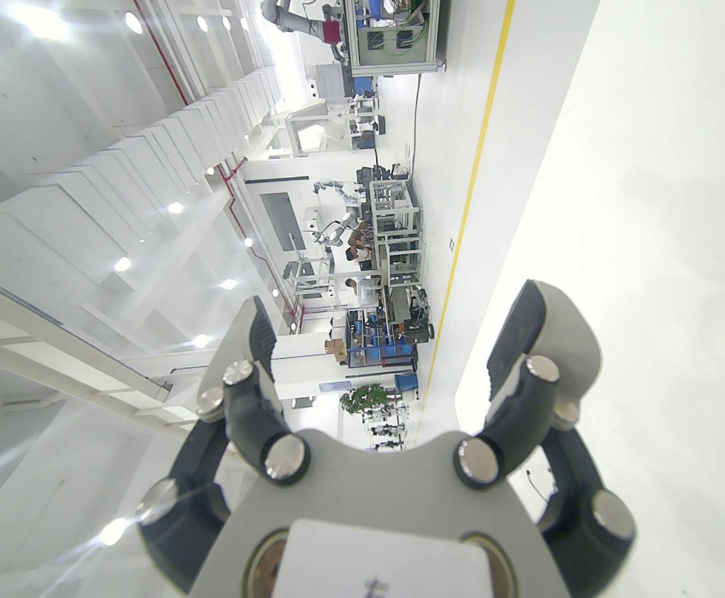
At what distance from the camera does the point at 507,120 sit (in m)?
1.584

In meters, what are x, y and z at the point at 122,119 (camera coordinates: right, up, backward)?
(-4.202, 2.564, -4.029)

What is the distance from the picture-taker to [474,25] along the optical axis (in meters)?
1.854

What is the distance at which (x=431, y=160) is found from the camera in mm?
3216

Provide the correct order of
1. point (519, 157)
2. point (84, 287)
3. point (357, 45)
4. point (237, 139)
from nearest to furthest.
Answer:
point (519, 157)
point (357, 45)
point (84, 287)
point (237, 139)

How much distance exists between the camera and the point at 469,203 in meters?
2.269

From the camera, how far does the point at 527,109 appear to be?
139.7cm

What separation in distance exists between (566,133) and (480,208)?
192.8 centimetres

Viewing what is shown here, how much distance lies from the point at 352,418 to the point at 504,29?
7.955 metres

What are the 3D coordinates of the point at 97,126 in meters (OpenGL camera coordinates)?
(-4.254, 2.270, -3.714)

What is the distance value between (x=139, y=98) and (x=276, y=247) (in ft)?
12.397

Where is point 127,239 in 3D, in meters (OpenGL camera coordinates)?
(-3.607, 0.563, -3.545)

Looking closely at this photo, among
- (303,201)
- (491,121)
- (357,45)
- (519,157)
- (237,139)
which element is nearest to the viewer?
(519,157)

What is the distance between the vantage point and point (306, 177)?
6324mm

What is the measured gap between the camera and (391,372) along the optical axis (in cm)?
583.6

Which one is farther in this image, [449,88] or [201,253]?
[201,253]

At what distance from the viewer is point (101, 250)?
3.340 m

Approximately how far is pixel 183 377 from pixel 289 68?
24.475 feet

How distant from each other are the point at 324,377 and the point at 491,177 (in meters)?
5.343

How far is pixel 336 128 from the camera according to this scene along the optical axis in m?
6.079

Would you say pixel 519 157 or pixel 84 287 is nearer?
pixel 519 157

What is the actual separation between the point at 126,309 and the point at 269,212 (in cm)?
376.4

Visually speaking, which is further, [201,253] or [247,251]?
[247,251]
